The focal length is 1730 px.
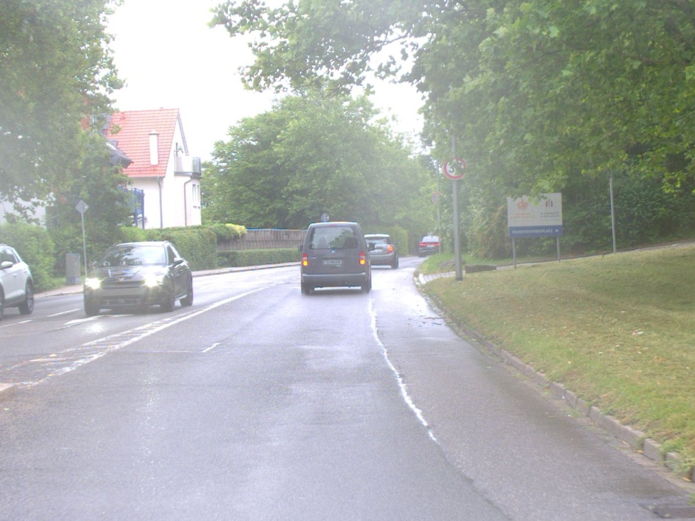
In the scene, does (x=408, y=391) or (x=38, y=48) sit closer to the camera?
(x=408, y=391)

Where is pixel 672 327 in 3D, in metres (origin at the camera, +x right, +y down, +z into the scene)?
(4.00, 0.82, 21.40)

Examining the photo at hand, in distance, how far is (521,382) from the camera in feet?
58.5

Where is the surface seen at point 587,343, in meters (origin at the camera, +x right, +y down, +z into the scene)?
(2.74, 0.94, 19.83)

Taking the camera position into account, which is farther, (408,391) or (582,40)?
(582,40)

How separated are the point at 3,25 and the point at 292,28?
16.0 m

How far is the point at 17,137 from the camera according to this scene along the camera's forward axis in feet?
149

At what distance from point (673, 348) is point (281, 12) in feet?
42.3

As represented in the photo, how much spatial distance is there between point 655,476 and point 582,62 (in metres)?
12.5

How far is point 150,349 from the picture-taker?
22.7 m

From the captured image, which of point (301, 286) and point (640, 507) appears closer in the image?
point (640, 507)

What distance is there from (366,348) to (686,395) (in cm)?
960

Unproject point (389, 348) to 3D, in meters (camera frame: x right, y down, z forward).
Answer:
(0.56, 1.17, 23.08)

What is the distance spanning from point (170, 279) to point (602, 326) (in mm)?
14293

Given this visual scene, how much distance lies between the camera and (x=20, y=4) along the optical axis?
120ft

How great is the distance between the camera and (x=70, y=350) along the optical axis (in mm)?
23130

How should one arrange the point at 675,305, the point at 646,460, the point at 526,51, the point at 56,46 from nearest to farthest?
the point at 646,460 → the point at 526,51 → the point at 675,305 → the point at 56,46

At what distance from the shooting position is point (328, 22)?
1008 inches

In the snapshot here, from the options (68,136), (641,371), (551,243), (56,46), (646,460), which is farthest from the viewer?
(551,243)

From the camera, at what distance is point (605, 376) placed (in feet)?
52.0

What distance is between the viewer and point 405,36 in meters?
30.0

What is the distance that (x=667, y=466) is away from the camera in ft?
37.5

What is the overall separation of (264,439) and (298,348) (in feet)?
33.6
